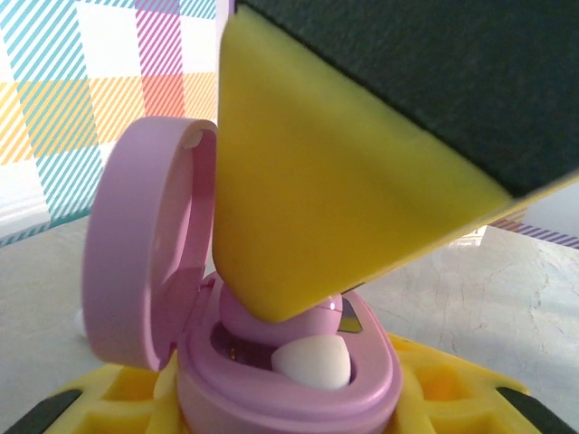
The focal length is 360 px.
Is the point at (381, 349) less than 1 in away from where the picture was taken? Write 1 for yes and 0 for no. 0
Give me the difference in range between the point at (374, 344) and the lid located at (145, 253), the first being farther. Depth difference is 0.8 in.
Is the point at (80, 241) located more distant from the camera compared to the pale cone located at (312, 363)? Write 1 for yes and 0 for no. 1
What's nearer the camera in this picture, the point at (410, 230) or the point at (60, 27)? Pretty sure it's the point at (410, 230).
